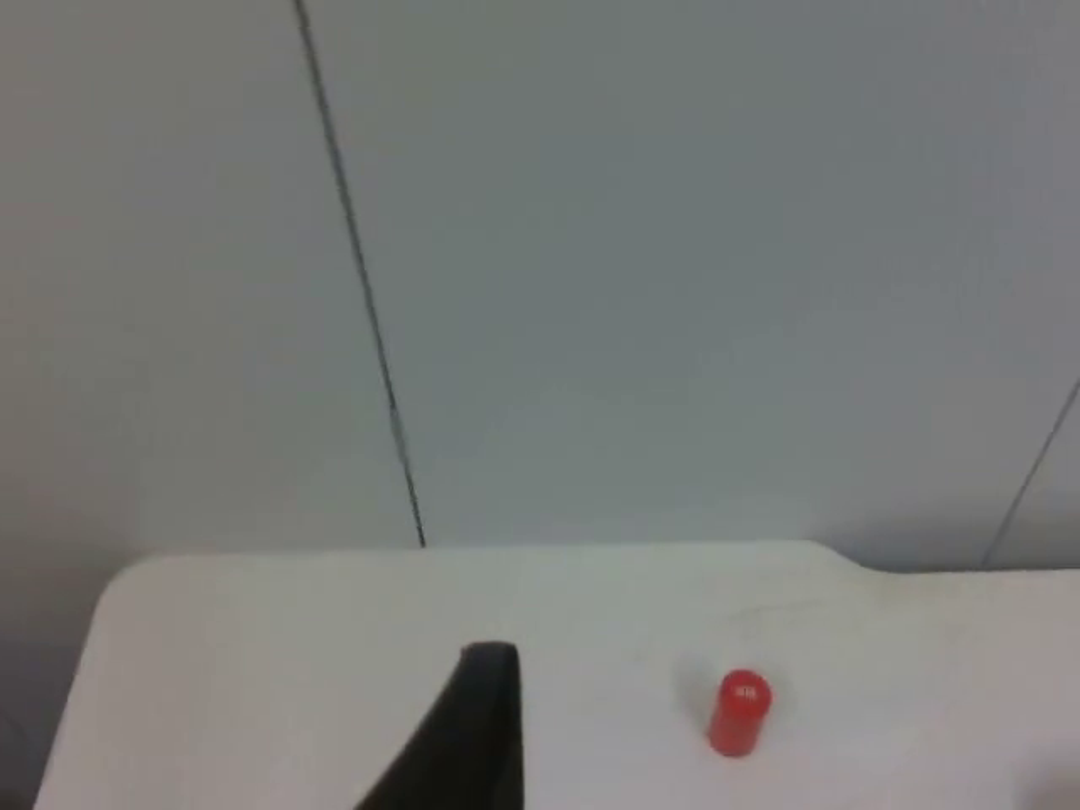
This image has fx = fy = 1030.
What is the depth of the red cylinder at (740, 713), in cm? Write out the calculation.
Actual size ≈ 2.7 cm
Edges: (715, 705), (763, 721)
Size in the image = √((763 - 715)² + (721 - 705)²) = 51 px
Depth = focal length · actual size / size in the image = 1030 · 2.7 / 51 = 54.5 cm
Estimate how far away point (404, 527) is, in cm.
70.4
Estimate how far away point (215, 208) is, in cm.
50.3
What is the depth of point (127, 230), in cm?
51.1
